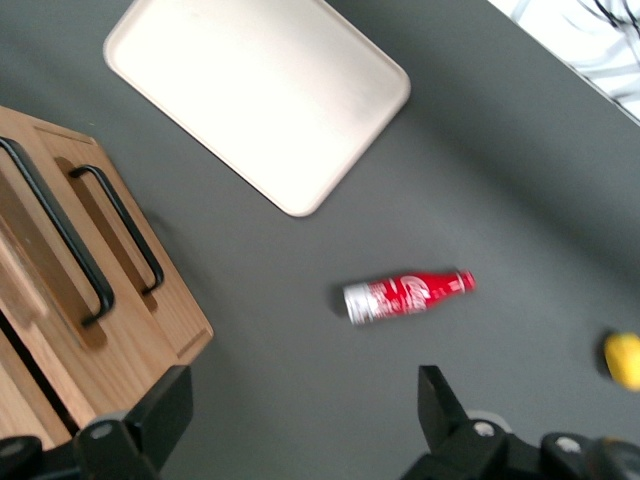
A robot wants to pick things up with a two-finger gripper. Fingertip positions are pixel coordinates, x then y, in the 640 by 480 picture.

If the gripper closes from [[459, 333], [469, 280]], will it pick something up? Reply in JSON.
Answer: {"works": false, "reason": "finger_hits_object"}

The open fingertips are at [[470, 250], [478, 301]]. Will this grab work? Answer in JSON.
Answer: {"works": false, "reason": "slips"}

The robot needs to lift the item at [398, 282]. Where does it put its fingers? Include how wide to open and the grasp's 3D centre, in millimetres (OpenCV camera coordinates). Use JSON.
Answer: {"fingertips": [[405, 268], [413, 312]], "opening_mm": 68, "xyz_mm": [127, 75, 577]}

